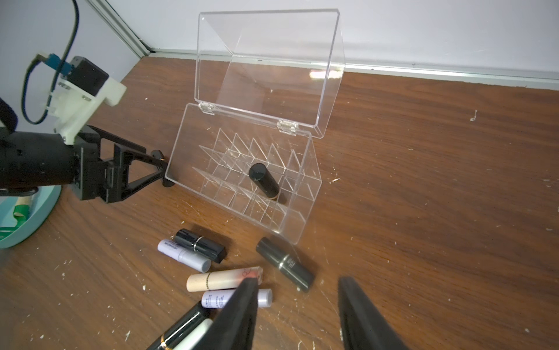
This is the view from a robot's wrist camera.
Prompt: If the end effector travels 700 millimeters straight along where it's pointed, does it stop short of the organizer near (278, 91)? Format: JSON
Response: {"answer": false}

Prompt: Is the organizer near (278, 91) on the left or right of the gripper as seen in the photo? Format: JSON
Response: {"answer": "left"}

